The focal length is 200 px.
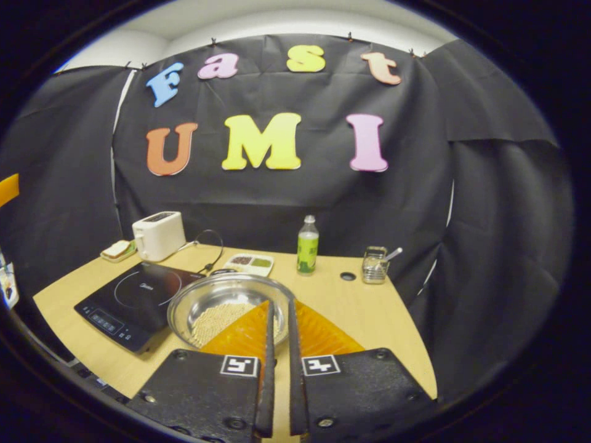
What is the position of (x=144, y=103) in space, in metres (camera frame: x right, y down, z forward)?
(-0.903, -0.851, 0.740)

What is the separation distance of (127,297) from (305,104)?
1.048m

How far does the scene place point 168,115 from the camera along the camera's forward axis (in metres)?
0.784

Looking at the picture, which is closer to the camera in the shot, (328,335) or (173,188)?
(328,335)

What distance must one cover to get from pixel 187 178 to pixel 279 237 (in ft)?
1.890

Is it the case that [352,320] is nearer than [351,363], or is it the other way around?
[351,363]

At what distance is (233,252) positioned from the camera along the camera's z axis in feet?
2.593

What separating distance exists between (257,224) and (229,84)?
33.46 inches

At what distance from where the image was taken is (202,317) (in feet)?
1.233

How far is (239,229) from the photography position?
937mm

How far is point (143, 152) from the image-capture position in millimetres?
822

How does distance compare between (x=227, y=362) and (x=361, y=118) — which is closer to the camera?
(x=227, y=362)

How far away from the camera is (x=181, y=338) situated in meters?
0.258

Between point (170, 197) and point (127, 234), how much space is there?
470mm

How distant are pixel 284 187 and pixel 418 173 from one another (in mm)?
642

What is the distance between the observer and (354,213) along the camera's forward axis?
2.879 feet

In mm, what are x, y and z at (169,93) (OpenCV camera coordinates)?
(-686, -842, 728)

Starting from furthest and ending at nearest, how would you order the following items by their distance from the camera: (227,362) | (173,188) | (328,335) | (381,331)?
(173,188) → (381,331) → (328,335) → (227,362)

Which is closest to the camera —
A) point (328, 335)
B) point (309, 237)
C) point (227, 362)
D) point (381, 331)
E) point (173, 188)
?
point (227, 362)

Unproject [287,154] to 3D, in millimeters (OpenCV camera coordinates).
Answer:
(-32, -337, 842)

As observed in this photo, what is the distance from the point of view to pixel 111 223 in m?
0.846

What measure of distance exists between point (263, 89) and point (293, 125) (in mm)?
279

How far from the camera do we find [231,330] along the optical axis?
0.099 metres
